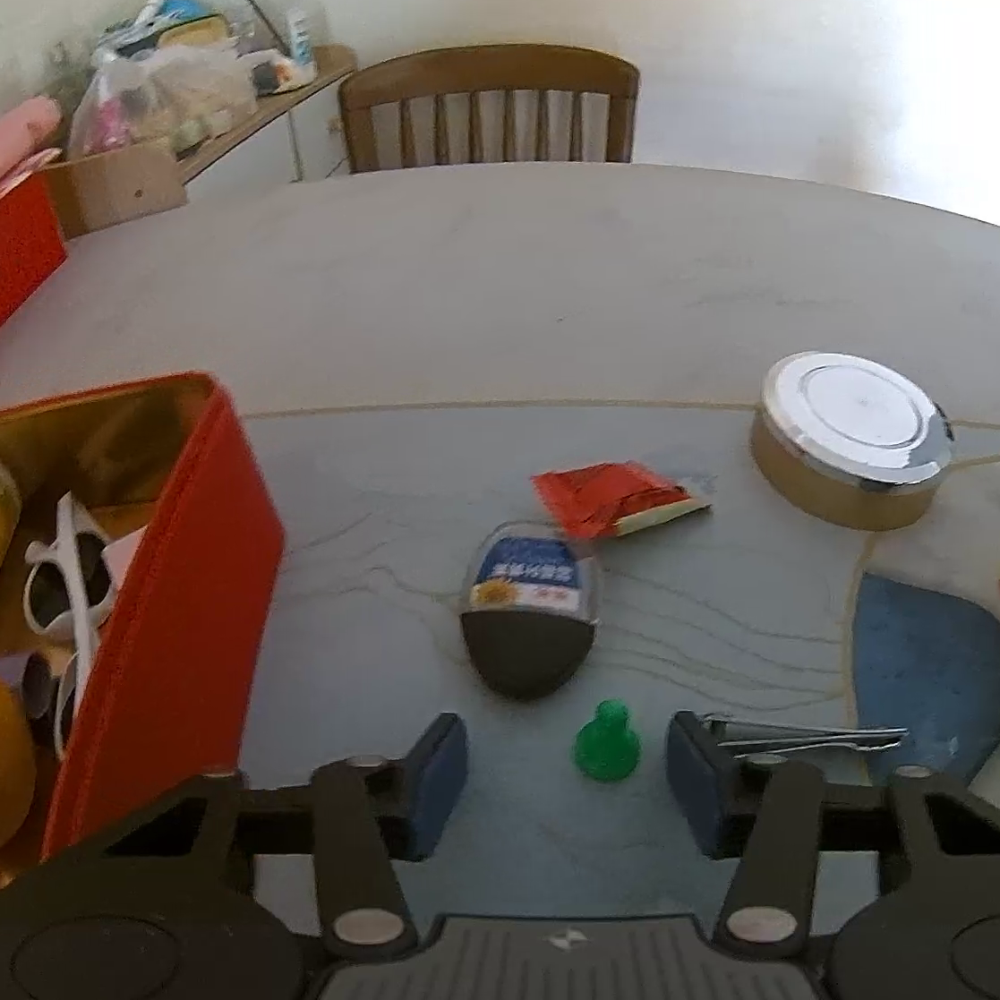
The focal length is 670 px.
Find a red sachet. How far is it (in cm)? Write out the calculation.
Pixel: (610, 497)
Edges: (615, 463), (627, 535)
Span in the image = sqrt((627 - 615)**2 + (535 - 463)**2) = 73 px
True span ~ 2.3 cm
Distance from the camera = focal length * true span / span in the image = 670 * 2.3 / 73 = 21.1 cm
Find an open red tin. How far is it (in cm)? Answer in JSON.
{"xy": [214, 546], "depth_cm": 16.2}
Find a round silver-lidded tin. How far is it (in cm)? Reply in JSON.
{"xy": [851, 434], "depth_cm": 21.3}
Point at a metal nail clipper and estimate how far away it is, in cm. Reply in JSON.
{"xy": [807, 739], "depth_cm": 16.8}
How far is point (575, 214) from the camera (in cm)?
37.7
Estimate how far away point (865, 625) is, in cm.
19.3
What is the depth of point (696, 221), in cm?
37.5
